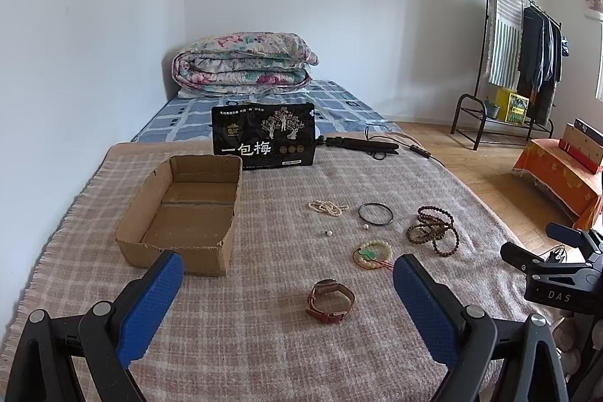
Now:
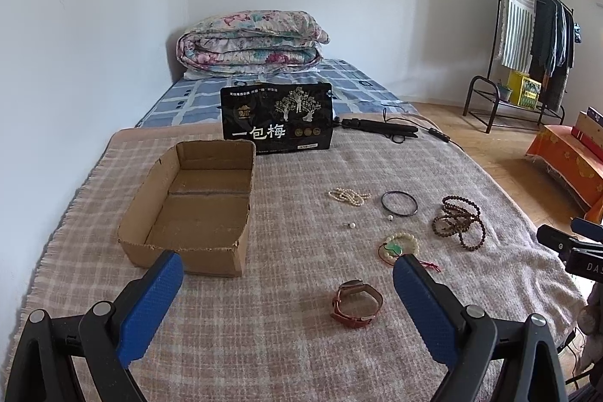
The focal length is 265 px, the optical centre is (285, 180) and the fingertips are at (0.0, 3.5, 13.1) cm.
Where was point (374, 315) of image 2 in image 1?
[345, 312]
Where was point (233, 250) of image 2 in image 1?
[218, 249]
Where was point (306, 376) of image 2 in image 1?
[282, 365]
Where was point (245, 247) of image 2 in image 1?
[229, 251]
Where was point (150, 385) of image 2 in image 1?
[138, 370]
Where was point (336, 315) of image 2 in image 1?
[311, 310]
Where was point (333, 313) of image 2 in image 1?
[308, 309]
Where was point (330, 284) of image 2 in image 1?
[307, 284]
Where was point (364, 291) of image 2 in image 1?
[338, 290]
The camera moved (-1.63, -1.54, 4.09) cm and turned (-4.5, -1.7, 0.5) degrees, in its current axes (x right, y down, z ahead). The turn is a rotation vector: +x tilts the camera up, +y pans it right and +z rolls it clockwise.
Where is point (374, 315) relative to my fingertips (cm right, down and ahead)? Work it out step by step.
In image 1: (345, 312)
Lens distortion: too large to triangulate
Estimated depth ≈ 25.9 cm
Right of the camera ≈ 10.1 cm
Down from the camera ≈ 15.4 cm
Offset = (right, down, depth) - fingertips = (10.1, 15.4, 25.9) - (0.0, 3.5, 13.1) = (10.1, 11.9, 12.8) cm
Between the fingers? no
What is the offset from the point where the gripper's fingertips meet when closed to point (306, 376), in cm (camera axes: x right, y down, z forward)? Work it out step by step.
In image 1: (282, 365)
Lens distortion: too large to triangulate
Estimated depth ≈ 22.0 cm
Right of the camera ≈ 2.2 cm
Down from the camera ≈ 20.6 cm
Offset = (right, down, depth) - fingertips = (2.2, 20.6, 22.0) - (0.0, 3.5, 13.1) = (2.2, 17.1, 8.9) cm
Between the fingers? no
